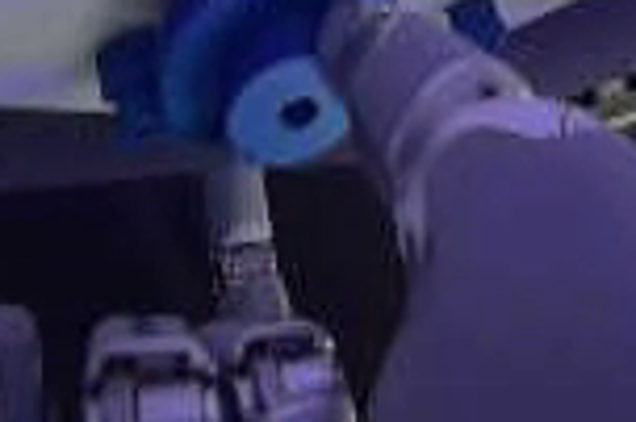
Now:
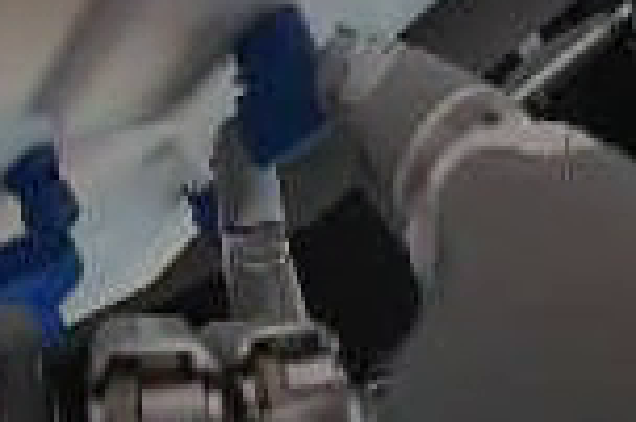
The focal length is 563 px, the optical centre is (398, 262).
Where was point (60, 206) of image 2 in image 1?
out of view
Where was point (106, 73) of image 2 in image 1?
out of view
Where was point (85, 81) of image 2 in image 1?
out of view
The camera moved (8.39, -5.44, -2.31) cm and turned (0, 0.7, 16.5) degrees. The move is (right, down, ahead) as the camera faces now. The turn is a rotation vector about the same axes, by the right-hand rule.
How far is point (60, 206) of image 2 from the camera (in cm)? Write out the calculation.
In image 1: out of view, so can't triangulate
Depth ≈ 12.0 cm
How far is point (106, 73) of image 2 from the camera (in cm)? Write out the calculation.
In image 1: out of view, so can't triangulate
Depth ≈ 10.3 cm
